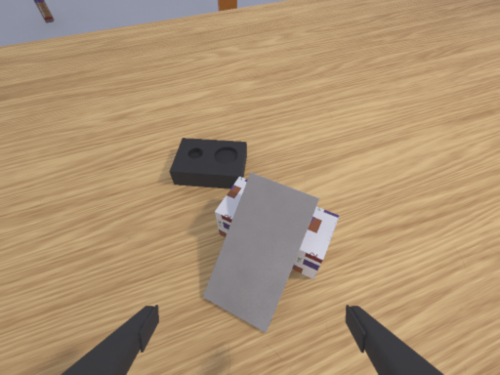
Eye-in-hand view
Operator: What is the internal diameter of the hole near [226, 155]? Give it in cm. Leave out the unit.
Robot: 3
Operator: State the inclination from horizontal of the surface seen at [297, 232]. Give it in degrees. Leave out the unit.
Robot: 37
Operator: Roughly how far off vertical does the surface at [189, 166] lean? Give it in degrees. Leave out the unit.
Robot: 90
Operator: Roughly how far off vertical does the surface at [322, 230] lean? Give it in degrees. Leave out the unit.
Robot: 90
